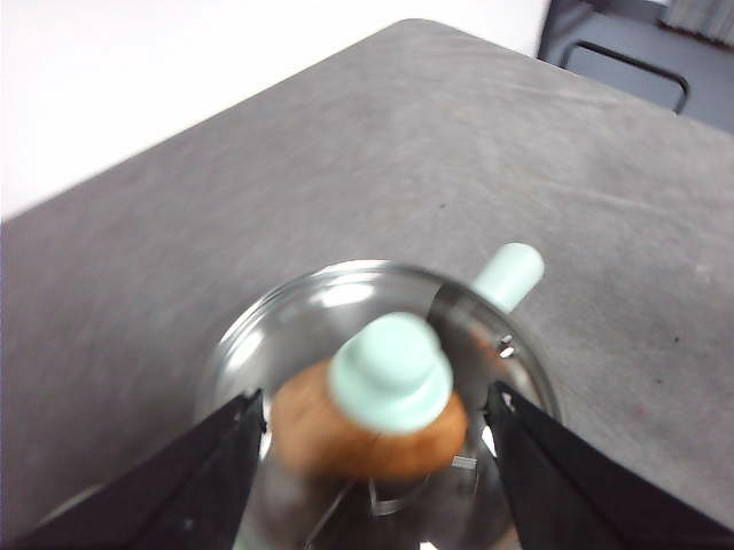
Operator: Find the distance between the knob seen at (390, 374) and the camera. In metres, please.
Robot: 0.198
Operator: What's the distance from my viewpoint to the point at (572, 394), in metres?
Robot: 0.405
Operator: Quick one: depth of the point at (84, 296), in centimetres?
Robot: 42.2
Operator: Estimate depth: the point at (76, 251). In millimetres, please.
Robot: 452
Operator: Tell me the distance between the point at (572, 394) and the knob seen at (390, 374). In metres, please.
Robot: 0.260
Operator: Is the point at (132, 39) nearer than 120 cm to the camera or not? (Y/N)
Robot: Y.
